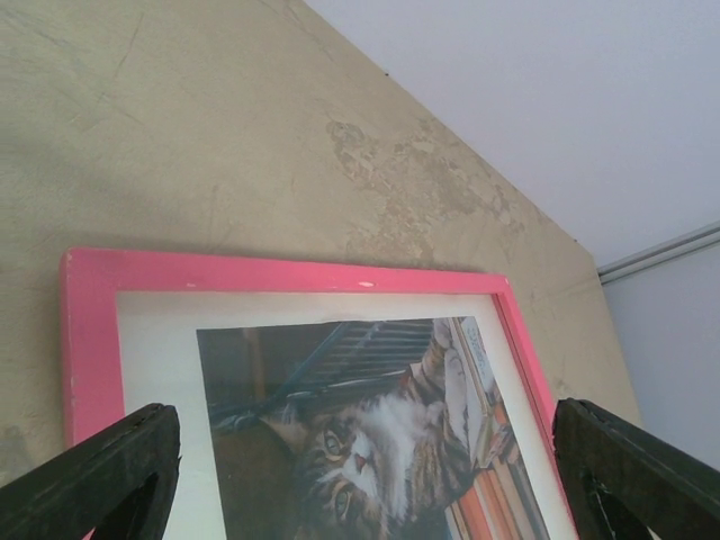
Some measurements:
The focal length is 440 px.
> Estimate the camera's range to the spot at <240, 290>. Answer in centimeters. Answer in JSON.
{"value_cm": 28.0}
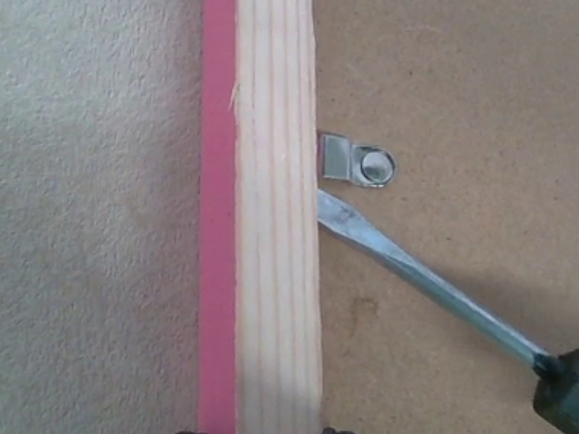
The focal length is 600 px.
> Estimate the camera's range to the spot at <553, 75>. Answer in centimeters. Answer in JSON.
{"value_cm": 13.6}
